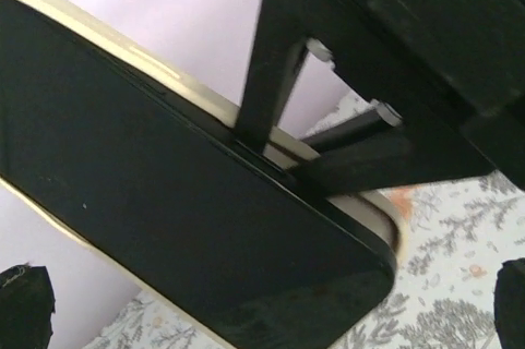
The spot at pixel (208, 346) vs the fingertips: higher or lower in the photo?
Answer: Lower
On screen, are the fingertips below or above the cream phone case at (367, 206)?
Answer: Below
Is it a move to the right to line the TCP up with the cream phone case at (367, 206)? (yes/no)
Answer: Yes
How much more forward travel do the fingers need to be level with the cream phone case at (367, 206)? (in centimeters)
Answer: 4.5
